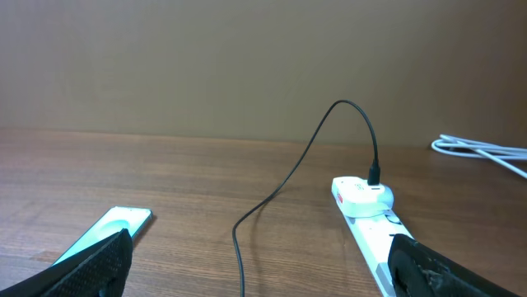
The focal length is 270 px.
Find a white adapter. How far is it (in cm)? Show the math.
Pixel: (365, 200)
Opposite edges: (356, 241), (400, 219)
Size in the image = √((400 - 356)² + (241 - 219)²) = 49 px
Real size ≈ 6.6 cm
Depth = focal length · real size / size in the image = 270 · 6.6 / 49 = 36.4 cm
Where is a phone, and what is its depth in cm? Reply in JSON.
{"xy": [130, 218], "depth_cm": 37.5}
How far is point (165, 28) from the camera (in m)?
0.57
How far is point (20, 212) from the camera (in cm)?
40.1
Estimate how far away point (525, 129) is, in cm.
57.6
